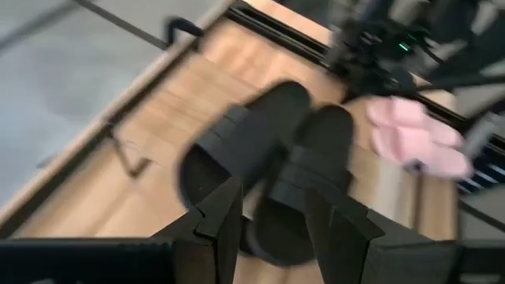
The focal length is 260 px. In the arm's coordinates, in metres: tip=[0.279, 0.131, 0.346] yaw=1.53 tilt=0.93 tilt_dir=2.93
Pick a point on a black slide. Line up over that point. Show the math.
Black slide: at (314, 166)
Where the gripper would land: (211, 272)
Gap right in the image ≈ 0.093 m
Gap up in the image ≈ 0.094 m
Image right, in the arm's axes = (cos(yaw), sin(yaw)) = (cos(1.53), sin(1.53)) = (0.041, 0.999)
Image up, in the arm's axes = (-sin(yaw), cos(yaw)) = (-0.999, 0.041)
Move = gap right * image right + gap up * image up = 0.093 * (0.041, 0.999) + 0.094 * (-0.999, 0.041) = (-0.090, 0.097) m
New position = tip + move = (0.279, 0.131) + (-0.090, 0.097) = (0.189, 0.228) m
Distance to move = sqrt((-0.090)^2 + 0.097^2) = 0.132 m
Lined up before moving (within 0.02 m)? 0.132 >= 0.02, so no
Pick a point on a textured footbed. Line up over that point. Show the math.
Textured footbed: at (279, 243)
Where the gripper would land: (211, 272)
Gap right in the image ≈ 0.060 m
Gap up in the image ≈ 0.015 m
Image right, in the arm's axes = (cos(yaw), sin(yaw)) = (cos(1.53), sin(1.53)) = (0.041, 0.999)
Image up, in the arm's axes = (-sin(yaw), cos(yaw)) = (-0.999, 0.041)
Move = gap right * image right + gap up * image up = 0.060 * (0.041, 0.999) + 0.015 * (-0.999, 0.041) = (-0.013, 0.061) m
New position = tip + move = (0.279, 0.131) + (-0.013, 0.061) = (0.266, 0.192) m
Distance to move = sqrt((-0.013)^2 + 0.061^2) = 0.062 m
Lined up before moving (within 0.02 m)? 0.062 >= 0.02, so no
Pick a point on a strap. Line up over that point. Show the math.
Strap: at (239, 140)
Where the gripper would land: (211, 272)
Gap right in the image ≈ 0.006 m
Gap up in the image ≈ 0.121 m
Image right, in the arm's axes = (cos(yaw), sin(yaw)) = (cos(1.53), sin(1.53)) = (0.041, 0.999)
Image up, in the arm's axes = (-sin(yaw), cos(yaw)) = (-0.999, 0.041)
Move = gap right * image right + gap up * image up = 0.006 * (0.041, 0.999) + 0.121 * (-0.999, 0.041) = (-0.121, 0.011) m
New position = tip + move = (0.279, 0.131) + (-0.121, 0.011) = (0.158, 0.142) m
Distance to move = sqrt((-0.121)^2 + 0.011^2) = 0.121 m
Lined up before moving (within 0.02 m)? 0.121 >= 0.02, so no
